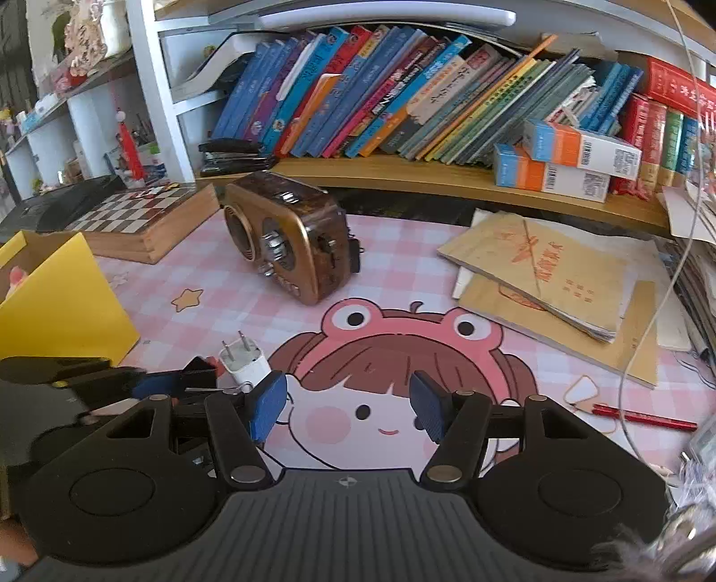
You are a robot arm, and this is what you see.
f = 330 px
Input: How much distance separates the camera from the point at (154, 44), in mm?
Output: Somewhere near 316 millimetres.
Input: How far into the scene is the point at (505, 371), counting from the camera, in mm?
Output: 212 millimetres, roughly.
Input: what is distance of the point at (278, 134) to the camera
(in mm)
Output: The depth is 454 millimetres.
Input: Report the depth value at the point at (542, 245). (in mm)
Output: The point at (542, 245) sits about 299 millimetres away.
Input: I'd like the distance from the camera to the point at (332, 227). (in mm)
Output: I'd estimate 241 millimetres.
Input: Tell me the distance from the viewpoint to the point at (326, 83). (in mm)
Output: Approximately 381 millimetres.
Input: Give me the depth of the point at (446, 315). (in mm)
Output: It's 260 millimetres away.
